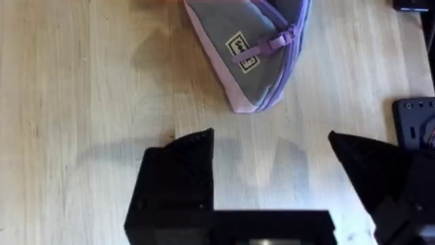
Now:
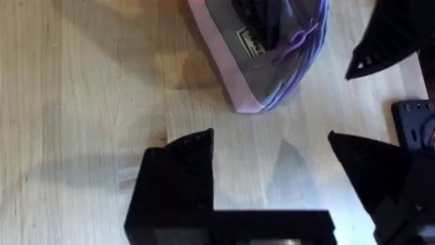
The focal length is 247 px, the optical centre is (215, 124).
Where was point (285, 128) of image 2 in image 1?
[282, 127]
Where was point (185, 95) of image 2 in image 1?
[190, 98]
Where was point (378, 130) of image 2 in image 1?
[376, 128]
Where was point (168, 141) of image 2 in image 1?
[174, 138]
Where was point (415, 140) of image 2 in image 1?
[414, 138]
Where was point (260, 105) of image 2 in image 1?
[253, 106]
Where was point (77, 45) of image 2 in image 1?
[102, 58]
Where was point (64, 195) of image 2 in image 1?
[94, 181]
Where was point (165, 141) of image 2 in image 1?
[173, 138]
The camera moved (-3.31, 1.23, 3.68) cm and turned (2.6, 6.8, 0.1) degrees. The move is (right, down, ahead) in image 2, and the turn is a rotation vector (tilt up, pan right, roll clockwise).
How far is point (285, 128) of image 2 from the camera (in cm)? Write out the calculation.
Match in image 1: (282, 127)
Lens distortion: small
Corrected for the turn = (282, 127) rotated by (-2.6, -6.8, -0.1) degrees = (251, 138)
Disparity in x = 251 − 285 = -34 px
Pixels from centre = 251 − 215 = 36 px
Depth = (focal length × move right − pixels from centre × move ahead) / disparity = (247 × (-3.31) − 36 × 3.68) / (-34) = (-817.57 − 132.48) / (-34) = -950.05 / (-34) = 27.9 cm
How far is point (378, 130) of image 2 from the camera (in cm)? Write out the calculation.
Match in image 1: (376, 128)
Lens distortion: small
Corrected for the turn = (376, 128) rotated by (-2.6, -6.8, -0.1) degrees = (337, 138)
Disparity in x = 337 − 378 = -41 px
Pixels from centre = 337 − 215 = 122 px
Depth = (focal length × move right − pixels from centre × move ahead) / disparity = (247 × (-3.31) − 122 × 3.68) / (-41) = (-817.57 − 448.96) / (-41) = -1266.53 / (-41) = 30.9 cm
